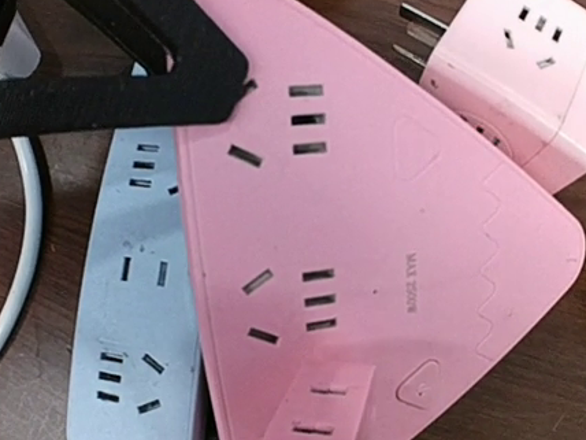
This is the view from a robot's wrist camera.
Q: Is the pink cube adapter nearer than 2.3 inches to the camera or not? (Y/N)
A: N
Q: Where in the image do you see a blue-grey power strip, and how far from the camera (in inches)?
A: (137, 314), 5.4 inches
